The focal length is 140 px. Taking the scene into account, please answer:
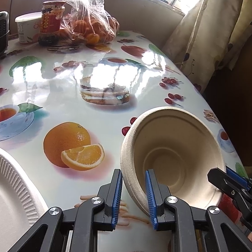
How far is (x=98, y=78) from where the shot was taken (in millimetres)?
269

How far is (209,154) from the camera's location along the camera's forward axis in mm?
157

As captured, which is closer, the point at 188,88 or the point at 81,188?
the point at 81,188

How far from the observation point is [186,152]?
177 mm

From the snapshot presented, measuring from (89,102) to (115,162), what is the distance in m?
0.11

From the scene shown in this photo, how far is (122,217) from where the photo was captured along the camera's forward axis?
13.7cm

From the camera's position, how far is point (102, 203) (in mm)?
74

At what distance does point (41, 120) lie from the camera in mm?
175

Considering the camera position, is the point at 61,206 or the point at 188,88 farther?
the point at 188,88

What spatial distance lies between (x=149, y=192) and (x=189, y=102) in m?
0.29

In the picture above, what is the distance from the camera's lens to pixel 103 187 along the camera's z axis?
9.3cm

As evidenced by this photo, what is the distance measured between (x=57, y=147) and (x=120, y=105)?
0.13m

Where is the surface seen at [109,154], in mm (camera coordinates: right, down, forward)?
(-21, 37, 181)

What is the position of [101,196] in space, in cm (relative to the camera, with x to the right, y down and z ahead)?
(-1.7, 4.6, 8.2)

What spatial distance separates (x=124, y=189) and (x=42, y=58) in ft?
1.07

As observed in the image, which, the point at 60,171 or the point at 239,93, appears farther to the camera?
the point at 239,93

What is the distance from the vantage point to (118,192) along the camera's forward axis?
89mm
